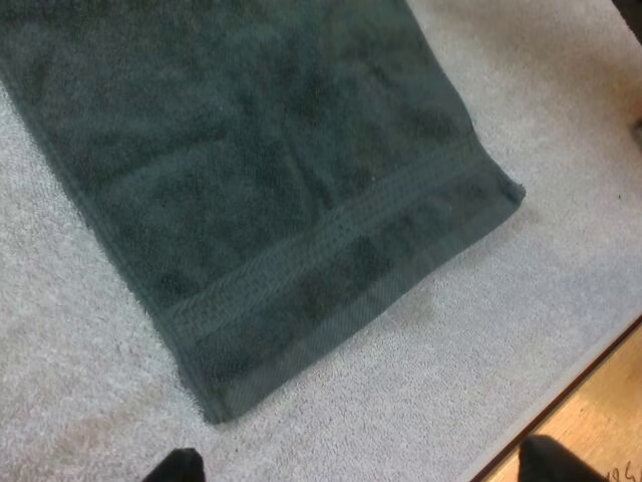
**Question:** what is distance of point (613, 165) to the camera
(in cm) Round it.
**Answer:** 49 cm

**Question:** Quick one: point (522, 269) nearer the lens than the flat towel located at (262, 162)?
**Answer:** no

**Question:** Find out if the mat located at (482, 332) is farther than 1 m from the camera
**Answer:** no

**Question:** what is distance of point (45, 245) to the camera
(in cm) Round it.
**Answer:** 29 cm

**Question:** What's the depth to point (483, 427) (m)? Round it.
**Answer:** 0.37 m

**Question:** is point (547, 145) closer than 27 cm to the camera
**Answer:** no

